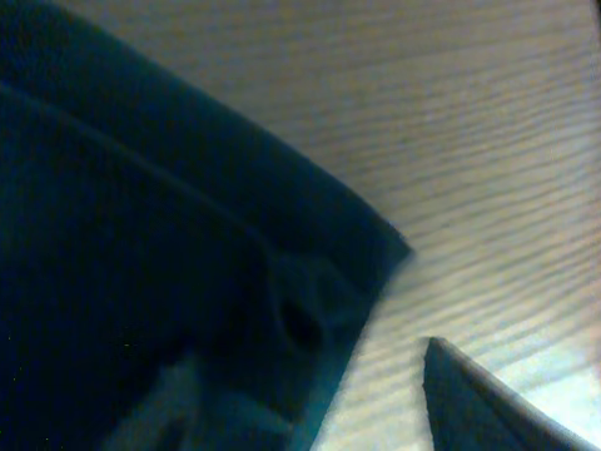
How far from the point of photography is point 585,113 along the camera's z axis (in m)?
0.15

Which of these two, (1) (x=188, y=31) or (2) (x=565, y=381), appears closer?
(1) (x=188, y=31)

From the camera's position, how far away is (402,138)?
12.4cm

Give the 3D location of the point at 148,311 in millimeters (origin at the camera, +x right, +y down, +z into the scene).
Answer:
(-38, 21, 102)

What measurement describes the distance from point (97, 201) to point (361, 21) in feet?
0.28

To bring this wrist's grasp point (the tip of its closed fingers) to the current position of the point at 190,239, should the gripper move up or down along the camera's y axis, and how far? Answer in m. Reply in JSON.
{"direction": "up", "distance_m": 0.031}

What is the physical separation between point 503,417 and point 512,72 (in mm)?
116

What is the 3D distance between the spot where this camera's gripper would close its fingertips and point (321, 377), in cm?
2.9

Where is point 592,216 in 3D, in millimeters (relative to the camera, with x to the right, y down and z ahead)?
(113, -4, 154)

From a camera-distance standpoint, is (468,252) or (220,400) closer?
(220,400)

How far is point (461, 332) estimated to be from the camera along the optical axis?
0.462ft

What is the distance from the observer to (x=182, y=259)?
103 mm

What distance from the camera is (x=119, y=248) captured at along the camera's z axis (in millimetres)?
98

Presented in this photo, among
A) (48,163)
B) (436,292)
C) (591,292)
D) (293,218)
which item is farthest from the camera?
(591,292)

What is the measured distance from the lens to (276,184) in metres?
0.11

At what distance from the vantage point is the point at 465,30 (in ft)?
0.41

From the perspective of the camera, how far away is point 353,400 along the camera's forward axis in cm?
13.0

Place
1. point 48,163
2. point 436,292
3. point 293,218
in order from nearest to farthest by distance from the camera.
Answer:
point 48,163, point 293,218, point 436,292

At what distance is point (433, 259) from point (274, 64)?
78mm

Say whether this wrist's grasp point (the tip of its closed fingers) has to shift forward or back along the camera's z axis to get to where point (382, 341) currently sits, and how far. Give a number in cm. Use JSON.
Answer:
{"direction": "forward", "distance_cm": 3.6}

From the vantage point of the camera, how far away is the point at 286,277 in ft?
0.37

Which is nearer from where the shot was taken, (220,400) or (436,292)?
(220,400)

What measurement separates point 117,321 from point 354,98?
87mm

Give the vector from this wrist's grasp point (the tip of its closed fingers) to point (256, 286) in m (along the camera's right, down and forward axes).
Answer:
(-0.013, -0.018, 0.016)

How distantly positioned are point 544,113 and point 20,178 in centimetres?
15.9

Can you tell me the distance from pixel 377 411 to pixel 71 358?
93 mm

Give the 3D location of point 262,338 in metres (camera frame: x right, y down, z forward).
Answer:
(-0.011, 0.031, 0.113)
